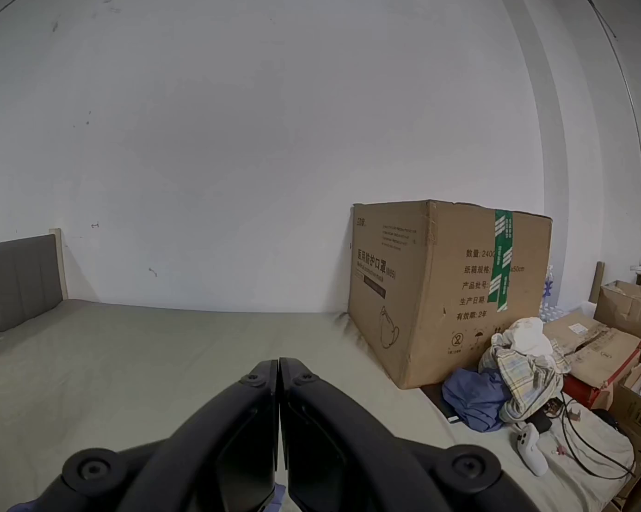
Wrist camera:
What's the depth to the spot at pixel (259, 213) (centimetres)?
Its depth is about 110.0cm.
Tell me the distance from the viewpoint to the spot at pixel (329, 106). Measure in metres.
It's about 1.071m away.
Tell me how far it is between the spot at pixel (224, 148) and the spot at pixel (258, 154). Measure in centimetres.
About 15.2cm apart.
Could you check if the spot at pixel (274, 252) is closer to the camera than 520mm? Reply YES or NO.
NO
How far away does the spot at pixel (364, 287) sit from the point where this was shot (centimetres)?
Estimated at 101.3cm.
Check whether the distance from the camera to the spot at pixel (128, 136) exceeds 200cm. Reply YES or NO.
NO
